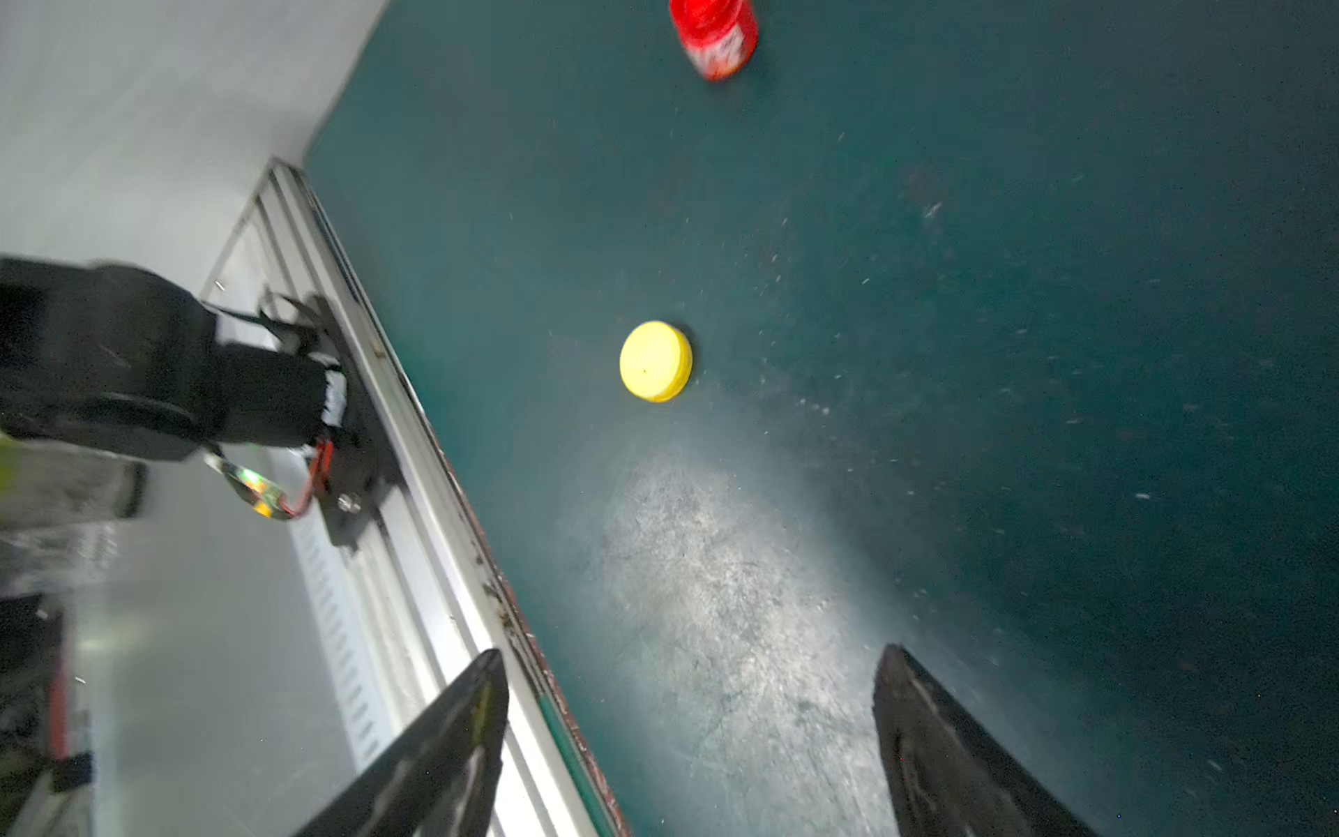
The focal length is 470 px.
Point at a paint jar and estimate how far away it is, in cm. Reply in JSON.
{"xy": [732, 27], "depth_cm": 21.6}
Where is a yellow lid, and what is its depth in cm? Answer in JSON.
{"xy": [657, 353], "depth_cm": 21.8}
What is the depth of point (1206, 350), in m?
0.140
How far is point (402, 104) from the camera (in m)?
0.397
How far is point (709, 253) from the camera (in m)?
0.227
